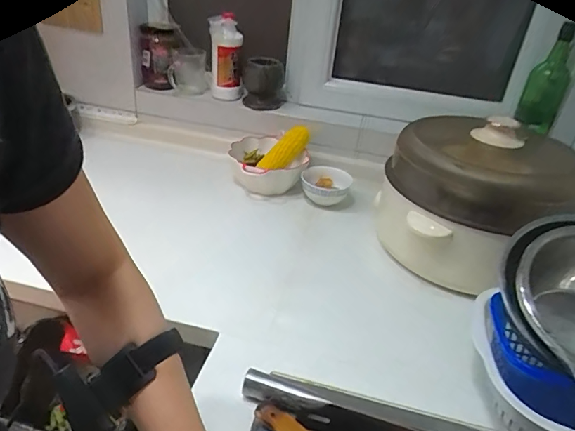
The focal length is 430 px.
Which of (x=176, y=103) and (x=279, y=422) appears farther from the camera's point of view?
(x=176, y=103)

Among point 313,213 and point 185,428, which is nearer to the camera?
point 185,428

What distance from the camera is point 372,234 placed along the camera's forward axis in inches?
32.98

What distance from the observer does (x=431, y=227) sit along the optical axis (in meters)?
0.70

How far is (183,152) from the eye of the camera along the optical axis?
1.06m

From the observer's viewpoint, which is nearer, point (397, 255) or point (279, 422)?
point (279, 422)

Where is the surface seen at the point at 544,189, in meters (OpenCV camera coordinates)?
(0.390, -0.039, 0.657)

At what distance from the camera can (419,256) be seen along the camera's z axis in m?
0.76

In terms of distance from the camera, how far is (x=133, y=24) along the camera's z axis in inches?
39.72

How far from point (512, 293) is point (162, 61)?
89.7 cm

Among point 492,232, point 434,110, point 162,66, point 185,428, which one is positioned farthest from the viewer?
point 162,66

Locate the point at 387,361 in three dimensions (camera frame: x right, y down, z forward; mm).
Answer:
(196, 287, 849)

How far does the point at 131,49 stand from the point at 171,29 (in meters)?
0.11

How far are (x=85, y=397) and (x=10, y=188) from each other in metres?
0.22

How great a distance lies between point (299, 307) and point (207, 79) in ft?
1.97

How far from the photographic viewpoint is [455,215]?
0.68 meters

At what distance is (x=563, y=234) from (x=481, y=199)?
0.13 meters

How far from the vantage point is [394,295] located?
0.82m

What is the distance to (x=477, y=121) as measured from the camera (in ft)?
2.54

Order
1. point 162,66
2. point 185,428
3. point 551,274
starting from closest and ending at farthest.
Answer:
point 185,428
point 551,274
point 162,66

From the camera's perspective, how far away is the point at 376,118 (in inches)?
40.10

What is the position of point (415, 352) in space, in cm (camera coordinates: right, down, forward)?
(24.1, 26.0, 81.9)

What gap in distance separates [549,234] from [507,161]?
0.449 ft
